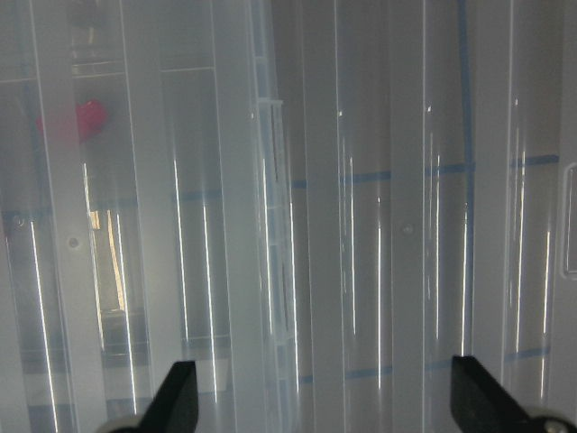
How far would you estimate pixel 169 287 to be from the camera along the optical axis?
30.7 cm

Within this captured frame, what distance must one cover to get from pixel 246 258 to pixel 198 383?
0.342ft

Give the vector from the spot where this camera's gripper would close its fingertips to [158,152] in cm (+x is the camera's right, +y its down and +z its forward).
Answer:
(-10.7, -10.3, 13.6)

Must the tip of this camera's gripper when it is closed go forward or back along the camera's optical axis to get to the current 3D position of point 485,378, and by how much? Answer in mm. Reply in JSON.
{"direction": "back", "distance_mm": 33}

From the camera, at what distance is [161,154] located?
29.6 centimetres

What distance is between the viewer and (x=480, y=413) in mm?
122

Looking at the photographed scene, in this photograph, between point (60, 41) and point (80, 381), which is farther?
point (80, 381)

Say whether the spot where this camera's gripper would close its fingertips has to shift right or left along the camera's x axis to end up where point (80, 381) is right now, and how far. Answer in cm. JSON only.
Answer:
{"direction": "left", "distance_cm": 17.1}

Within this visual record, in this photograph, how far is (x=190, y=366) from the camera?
13.8 centimetres

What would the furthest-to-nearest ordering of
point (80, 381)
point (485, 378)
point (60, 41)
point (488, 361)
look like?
point (488, 361)
point (80, 381)
point (60, 41)
point (485, 378)

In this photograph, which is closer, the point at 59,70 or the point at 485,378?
the point at 485,378

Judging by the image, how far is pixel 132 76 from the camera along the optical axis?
28.9 cm

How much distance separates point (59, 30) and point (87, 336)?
220 mm

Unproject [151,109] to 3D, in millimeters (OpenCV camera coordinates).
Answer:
(-100, -73, 292)

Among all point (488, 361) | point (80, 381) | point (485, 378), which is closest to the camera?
point (485, 378)

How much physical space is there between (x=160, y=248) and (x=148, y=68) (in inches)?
5.00

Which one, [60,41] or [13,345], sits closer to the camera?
[60,41]

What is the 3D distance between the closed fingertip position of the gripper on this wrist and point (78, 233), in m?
0.22

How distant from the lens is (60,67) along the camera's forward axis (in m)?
0.29

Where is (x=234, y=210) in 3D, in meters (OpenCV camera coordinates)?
(-0.043, -0.002, 0.303)

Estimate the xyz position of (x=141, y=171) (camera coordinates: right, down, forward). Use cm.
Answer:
(-10.8, -3.0, 29.6)

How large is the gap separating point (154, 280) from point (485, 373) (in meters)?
0.24

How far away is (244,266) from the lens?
30.8cm

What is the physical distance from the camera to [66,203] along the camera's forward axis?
0.967 ft

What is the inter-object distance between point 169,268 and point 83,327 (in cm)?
7.7

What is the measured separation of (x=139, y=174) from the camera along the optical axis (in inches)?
11.63
